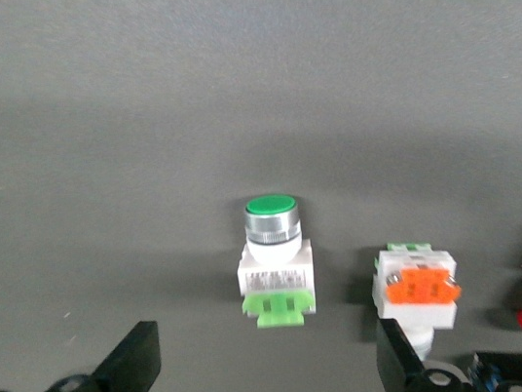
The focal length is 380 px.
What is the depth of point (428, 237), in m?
0.21
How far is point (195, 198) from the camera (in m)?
0.20
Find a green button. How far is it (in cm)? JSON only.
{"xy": [269, 203], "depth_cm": 19.0}
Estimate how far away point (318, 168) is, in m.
0.20
